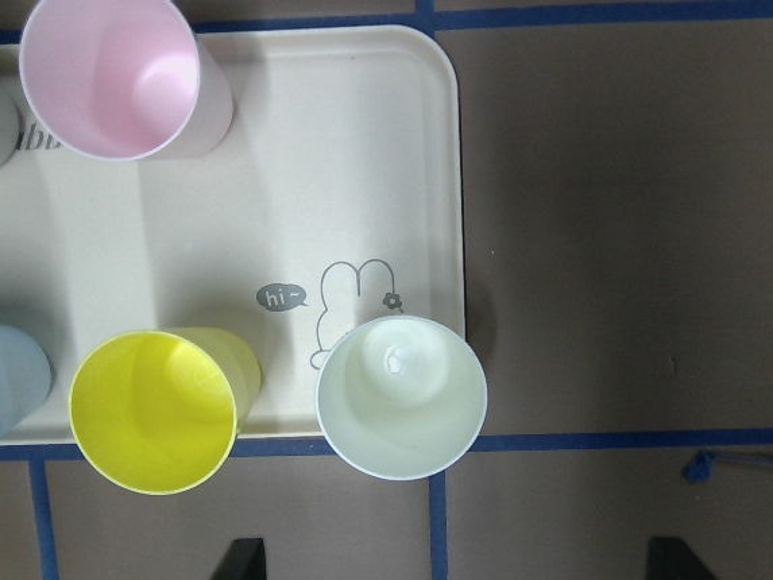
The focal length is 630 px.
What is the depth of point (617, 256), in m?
0.350
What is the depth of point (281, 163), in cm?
34.4
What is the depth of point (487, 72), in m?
0.336
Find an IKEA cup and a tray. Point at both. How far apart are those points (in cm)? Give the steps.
IKEA cup: pixel (159, 398), depth ≈ 33.4 cm
Tray: pixel (316, 225), depth ≈ 34.9 cm
Gap across the image ≈ 12.5 cm
Depth gap = 34.9 − 33.4 = 1.5 cm
Distance = √(gap across the image² + depth gap²) = √(12.5² + 1.5²) = 12.6 cm
